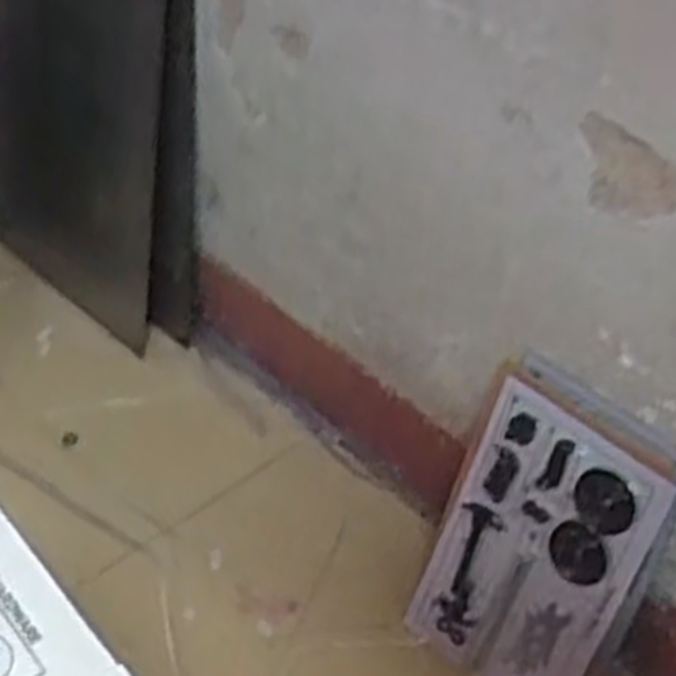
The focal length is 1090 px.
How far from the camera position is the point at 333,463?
1.579 m

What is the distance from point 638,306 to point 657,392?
3.99 inches

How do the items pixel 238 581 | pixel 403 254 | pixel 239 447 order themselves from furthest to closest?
pixel 239 447 > pixel 238 581 > pixel 403 254

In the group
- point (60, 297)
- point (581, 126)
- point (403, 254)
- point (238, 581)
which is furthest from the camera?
point (60, 297)

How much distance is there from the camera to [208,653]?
4.281 feet

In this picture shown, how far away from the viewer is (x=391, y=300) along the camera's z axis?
134.9cm

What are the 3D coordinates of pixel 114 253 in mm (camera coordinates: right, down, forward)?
(-341, -129, 1707)

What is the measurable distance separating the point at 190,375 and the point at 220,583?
349 mm

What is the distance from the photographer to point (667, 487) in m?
1.092

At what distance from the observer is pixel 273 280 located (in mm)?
1482

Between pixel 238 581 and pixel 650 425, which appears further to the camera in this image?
pixel 238 581

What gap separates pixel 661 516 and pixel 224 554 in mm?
583

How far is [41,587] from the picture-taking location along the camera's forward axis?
1.700 feet

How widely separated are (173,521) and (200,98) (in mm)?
564

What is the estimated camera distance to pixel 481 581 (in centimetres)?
129.1

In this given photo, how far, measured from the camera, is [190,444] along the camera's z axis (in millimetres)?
1589

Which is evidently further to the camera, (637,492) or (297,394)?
(297,394)

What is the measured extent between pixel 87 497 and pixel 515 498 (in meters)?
0.592

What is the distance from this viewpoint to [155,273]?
167.1 centimetres

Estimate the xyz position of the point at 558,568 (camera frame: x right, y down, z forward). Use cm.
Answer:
(24.7, 25.7, 119.4)

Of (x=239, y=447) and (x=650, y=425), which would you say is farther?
(x=239, y=447)

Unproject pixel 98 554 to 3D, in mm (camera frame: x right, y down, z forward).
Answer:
(-306, 277, 1399)

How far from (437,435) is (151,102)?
22.70 inches
